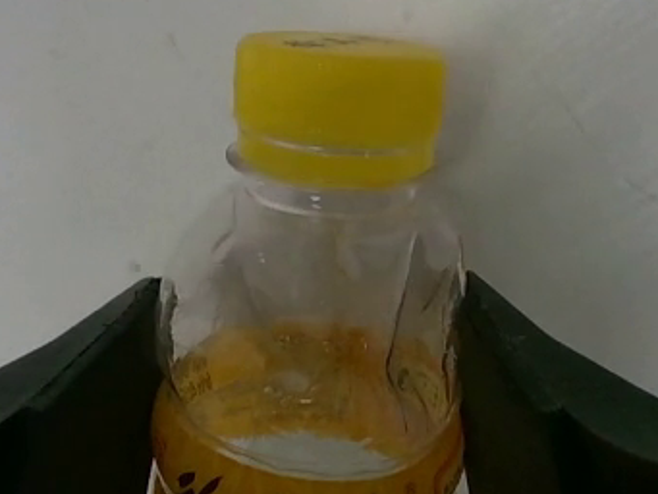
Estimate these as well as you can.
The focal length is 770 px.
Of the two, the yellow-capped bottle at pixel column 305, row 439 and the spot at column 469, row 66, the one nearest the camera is the yellow-capped bottle at pixel column 305, row 439.
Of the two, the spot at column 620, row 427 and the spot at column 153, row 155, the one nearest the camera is the spot at column 620, row 427.
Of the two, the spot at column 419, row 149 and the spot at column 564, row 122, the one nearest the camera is the spot at column 419, row 149.
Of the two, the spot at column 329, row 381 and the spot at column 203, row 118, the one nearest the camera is the spot at column 329, row 381.
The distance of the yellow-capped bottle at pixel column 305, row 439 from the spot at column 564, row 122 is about 3.0 inches.
